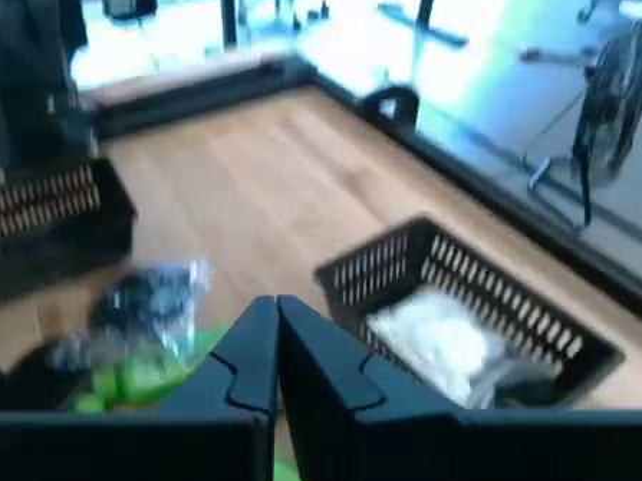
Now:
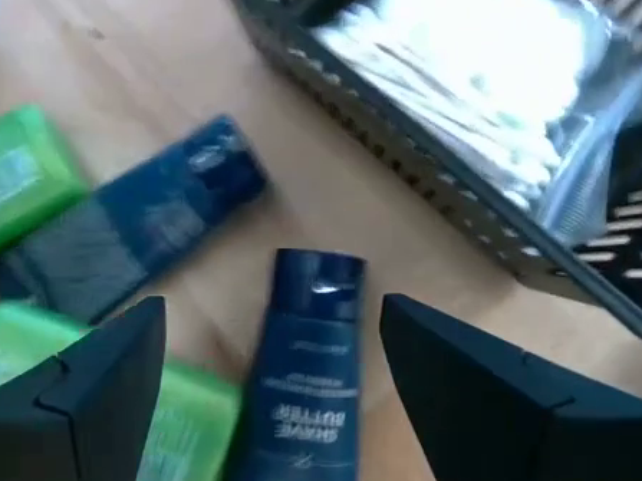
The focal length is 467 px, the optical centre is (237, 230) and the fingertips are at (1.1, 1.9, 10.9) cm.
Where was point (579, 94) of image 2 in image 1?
[483, 367]
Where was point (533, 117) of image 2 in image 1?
[460, 372]
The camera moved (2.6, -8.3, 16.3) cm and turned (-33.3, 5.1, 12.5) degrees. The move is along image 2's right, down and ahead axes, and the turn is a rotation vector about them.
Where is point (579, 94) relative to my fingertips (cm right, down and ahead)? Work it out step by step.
Same point in image 1: (483, 367)
Lens distortion: small
Without the rotation = (483, 367) rotated by (33.3, -5.1, -12.5) degrees = (432, 37)
Shift in x = 432 - 579 = -147 px
Pixels from centre = 432 - 237 = 195 px
Depth = (focal length * move right - pixels from centre * move ahead) / shift = (467 * 2.6 - 195 * 16.3) / (-147) = (1214.2 - 3178.5) / (-147) = -1964.3 / (-147) = 13.4 cm
Right of the camera ~ 10.0 cm
Down from the camera ~ -4.0 cm
Offset = (right, down, depth) - fingertips = (10.0, -4.0, 13.4) - (1.1, 1.9, 10.9) = (8.9, -5.9, 2.5) cm
Is that point where the fingertips would close? no
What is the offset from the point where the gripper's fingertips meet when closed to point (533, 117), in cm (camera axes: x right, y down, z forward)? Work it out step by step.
Same point in image 1: (460, 372)
Lens distortion: small
Without the rotation = (460, 372) rotated by (33.3, -5.1, -12.5) degrees = (410, 47)
Shift in x = 410 - 533 = -123 px
Pixels from centre = 410 - 237 = 173 px
Depth = (focal length * move right - pixels from centre * move ahead) / shift = (467 * 2.6 - 173 * 16.3) / (-123) = (1214.2 - 2819.9) / (-123) = -1605.7 / (-123) = 13.1 cm
Right of the camera = (x - centre x) * depth / focal length = (533 - 237) * 13.1 / 467 = 8.3 cm
Down from the camera = (y - centre y) * depth / focal length = (117 - 230) * 13.1 / 467 = -3.2 cm
Offset = (right, down, depth) - fingertips = (8.3, -3.2, 13.1) - (1.1, 1.9, 10.9) = (7.2, -5.1, 2.2) cm
Is that point where the fingertips would close? no
